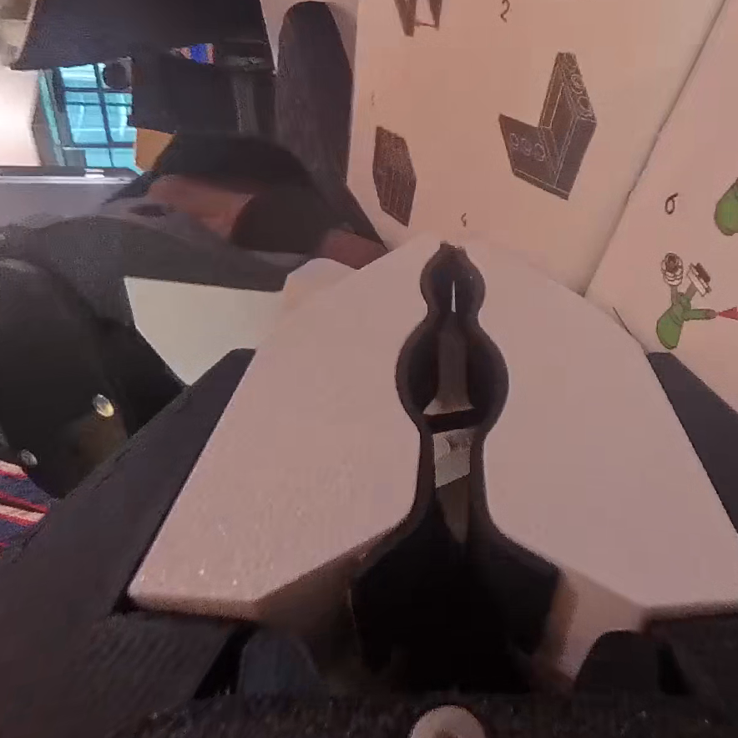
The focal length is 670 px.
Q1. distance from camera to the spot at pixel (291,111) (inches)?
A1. 12.9 in

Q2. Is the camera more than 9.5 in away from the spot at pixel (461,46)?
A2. No

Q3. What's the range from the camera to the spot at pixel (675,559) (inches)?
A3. 2.7 in

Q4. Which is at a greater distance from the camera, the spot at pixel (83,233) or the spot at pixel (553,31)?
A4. The spot at pixel (83,233)

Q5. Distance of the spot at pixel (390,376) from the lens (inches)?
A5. 3.7 in

